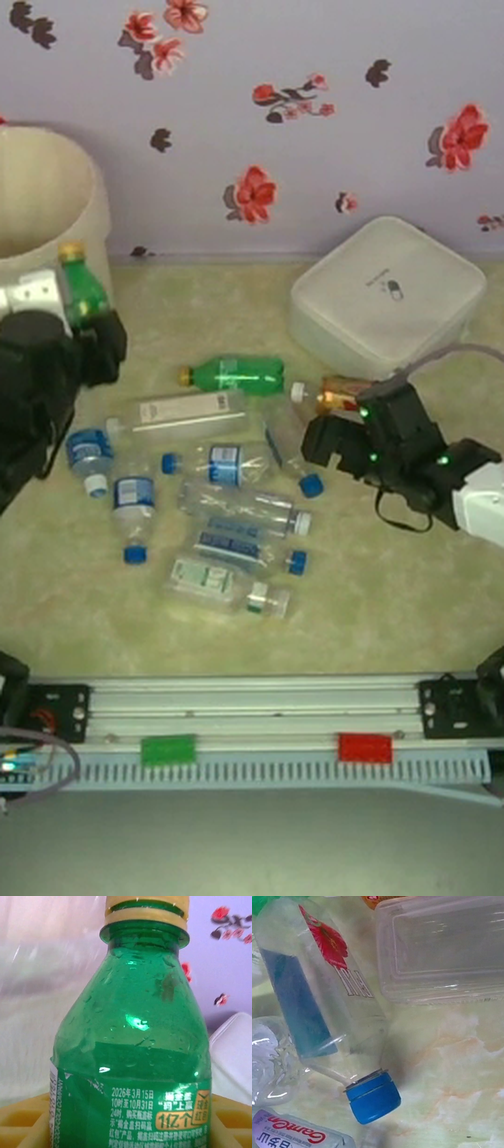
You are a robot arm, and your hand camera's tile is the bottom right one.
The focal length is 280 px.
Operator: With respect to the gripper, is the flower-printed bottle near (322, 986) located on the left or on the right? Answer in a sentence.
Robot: Horizontally, the flower-printed bottle near (322, 986) is offset from the gripper to the left.
